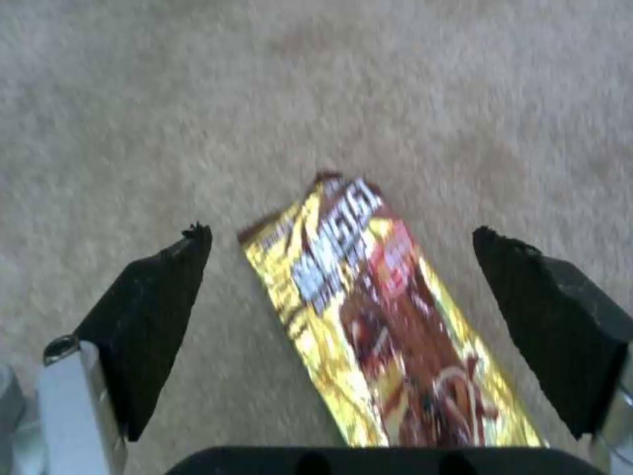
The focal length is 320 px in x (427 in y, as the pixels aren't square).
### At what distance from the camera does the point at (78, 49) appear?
236 millimeters.

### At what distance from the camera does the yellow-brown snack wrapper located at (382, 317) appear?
145 millimeters.

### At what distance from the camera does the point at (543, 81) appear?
222 millimeters.

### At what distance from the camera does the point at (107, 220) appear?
176 millimeters.

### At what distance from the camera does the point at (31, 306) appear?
156 millimeters.

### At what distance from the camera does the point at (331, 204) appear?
169 millimeters.

